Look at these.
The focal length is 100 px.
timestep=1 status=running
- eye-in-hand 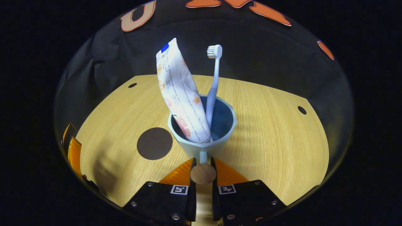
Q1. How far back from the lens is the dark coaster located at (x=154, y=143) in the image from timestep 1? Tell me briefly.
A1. Around 19.9 centimeters.

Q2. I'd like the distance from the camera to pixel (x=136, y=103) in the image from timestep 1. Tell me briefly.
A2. Approximately 30.1 centimeters.

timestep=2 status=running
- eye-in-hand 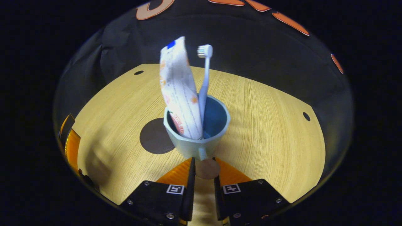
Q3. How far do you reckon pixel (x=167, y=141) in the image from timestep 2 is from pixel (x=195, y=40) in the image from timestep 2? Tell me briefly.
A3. approx 51.6 centimeters

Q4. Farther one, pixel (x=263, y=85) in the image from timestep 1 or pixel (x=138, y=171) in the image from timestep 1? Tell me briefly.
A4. Farther: pixel (x=263, y=85) in the image from timestep 1

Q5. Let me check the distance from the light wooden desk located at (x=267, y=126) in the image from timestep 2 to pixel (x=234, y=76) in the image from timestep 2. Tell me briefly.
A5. About 30.2 centimeters.

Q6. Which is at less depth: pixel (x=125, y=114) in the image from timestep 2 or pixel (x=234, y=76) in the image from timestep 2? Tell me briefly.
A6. That would be pixel (x=125, y=114) in the image from timestep 2.

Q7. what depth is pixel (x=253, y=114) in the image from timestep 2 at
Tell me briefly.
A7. Maybe 26.8 centimeters.

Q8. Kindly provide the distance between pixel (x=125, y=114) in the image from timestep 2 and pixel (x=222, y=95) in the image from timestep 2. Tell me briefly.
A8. Approximately 31.4 centimeters.

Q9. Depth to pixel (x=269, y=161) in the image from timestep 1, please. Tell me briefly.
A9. Pixel (x=269, y=161) in the image from timestep 1 sits about 16.0 centimeters away.

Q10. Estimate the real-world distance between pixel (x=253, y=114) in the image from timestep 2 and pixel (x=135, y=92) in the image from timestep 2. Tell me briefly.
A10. My estimate is 42.2 centimeters.

